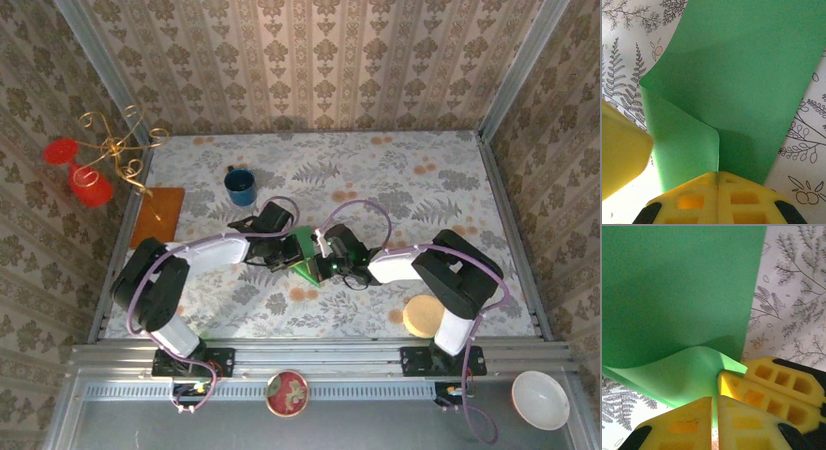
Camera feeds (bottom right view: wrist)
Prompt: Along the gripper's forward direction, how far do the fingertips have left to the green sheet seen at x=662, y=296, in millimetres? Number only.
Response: 25

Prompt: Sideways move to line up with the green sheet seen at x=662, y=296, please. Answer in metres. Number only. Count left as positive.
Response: +0.03

